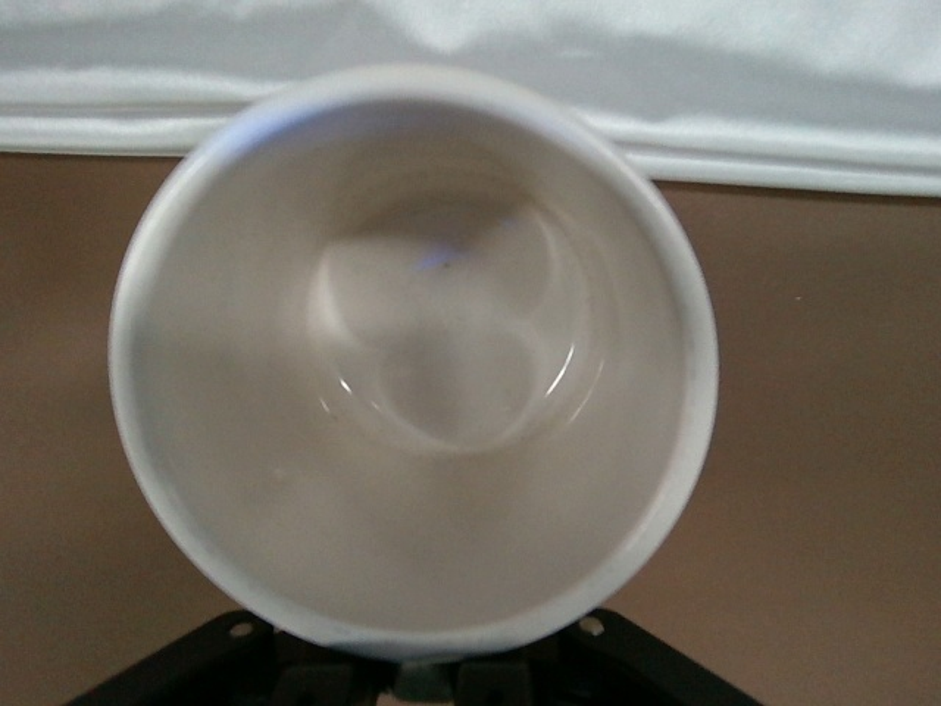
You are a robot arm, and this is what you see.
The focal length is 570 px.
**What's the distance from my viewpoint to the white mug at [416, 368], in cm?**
17.5cm

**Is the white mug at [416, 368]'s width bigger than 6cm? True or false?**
true

